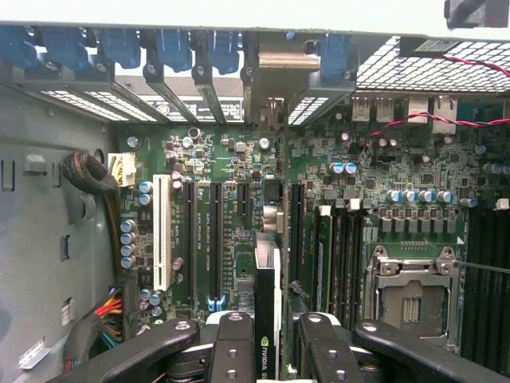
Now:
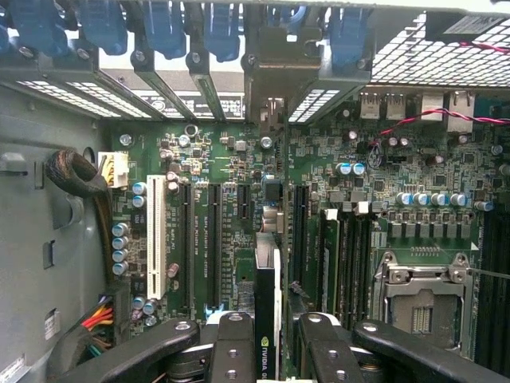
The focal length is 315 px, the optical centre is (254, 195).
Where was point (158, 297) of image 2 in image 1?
[164, 288]
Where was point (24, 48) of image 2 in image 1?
[50, 63]
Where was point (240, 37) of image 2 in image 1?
[239, 52]
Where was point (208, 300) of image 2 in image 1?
[210, 291]
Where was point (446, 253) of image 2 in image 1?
[434, 246]
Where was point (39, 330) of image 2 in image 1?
[57, 317]
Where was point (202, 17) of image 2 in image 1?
[205, 35]
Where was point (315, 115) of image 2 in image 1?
[309, 118]
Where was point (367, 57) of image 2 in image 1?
[352, 69]
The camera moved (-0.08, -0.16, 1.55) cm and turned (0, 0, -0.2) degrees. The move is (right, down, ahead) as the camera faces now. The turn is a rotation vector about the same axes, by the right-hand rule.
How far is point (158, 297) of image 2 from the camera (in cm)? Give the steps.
Same point in image 1: (164, 288)
Lens distortion: small
Without the rotation = (164, 288) rotated by (0, 0, 0.2) degrees = (164, 288)
Shift in y = 288 - 297 = -9 px, too small to triangulate
Estimated depth ≈ 21.6 cm
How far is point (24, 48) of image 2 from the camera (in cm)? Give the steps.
Same point in image 1: (50, 63)
Lens distortion: small
Without the rotation = (50, 63) rotated by (0, 0, 0.2) degrees = (50, 62)
Shift in x = 50 - 24 = 26 px
Pixels from centre = 50 - 254 = -204 px
Depth = (focal length · move right - pixels from centre · move ahead) / shift = (315 · (-0.08) - (-204) · 1.55) / 26 = (-25.2 - (-316.2)) / 26 = 291 / 26 = 11.2 cm
